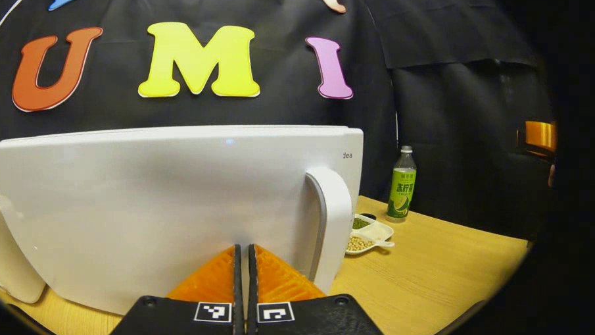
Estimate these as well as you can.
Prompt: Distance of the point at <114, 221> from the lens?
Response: ~3.7 in

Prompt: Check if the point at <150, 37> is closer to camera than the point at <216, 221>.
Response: no

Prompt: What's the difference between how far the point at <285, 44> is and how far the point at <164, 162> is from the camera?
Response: ~20.8 in

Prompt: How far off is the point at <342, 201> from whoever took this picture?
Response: ~5.8 in

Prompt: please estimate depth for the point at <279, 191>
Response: ~6.0 in

